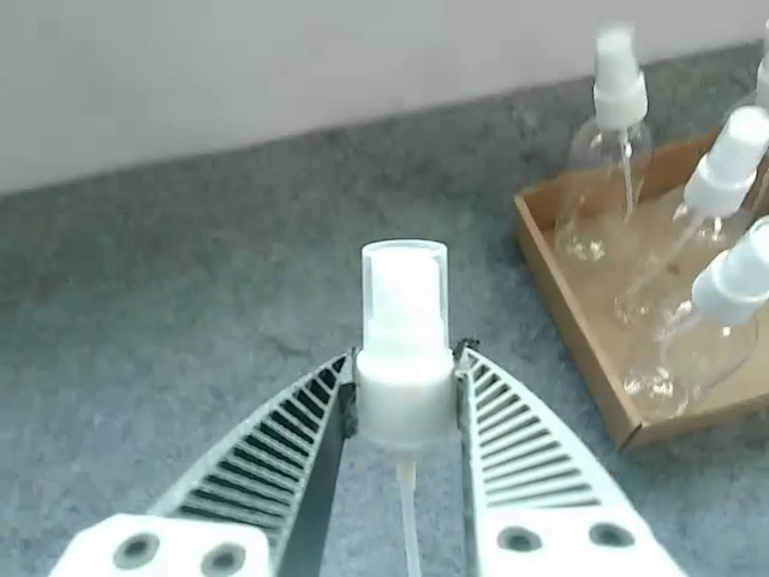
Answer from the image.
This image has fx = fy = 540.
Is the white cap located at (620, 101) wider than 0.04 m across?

No

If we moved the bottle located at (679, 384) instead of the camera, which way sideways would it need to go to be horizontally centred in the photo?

Left

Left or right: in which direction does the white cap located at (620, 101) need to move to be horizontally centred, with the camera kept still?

Left

